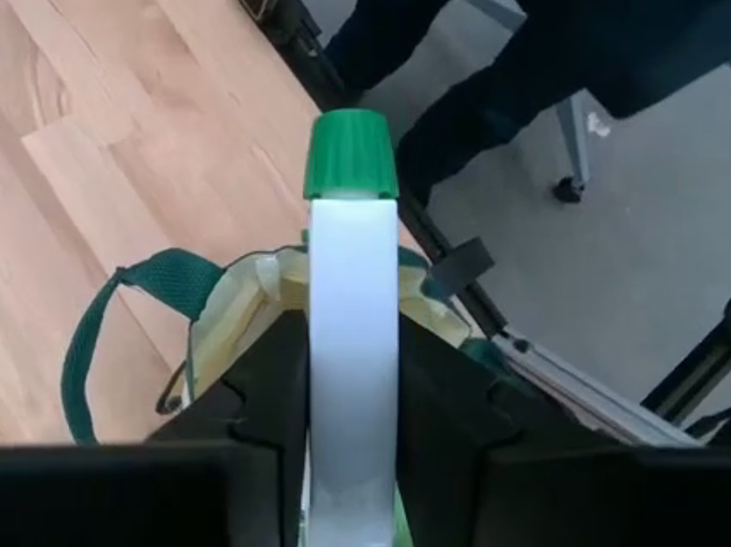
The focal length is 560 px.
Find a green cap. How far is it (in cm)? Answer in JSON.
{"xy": [351, 164], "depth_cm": 8.7}
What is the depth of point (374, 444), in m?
0.084
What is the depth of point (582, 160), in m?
1.423
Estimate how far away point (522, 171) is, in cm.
146.8
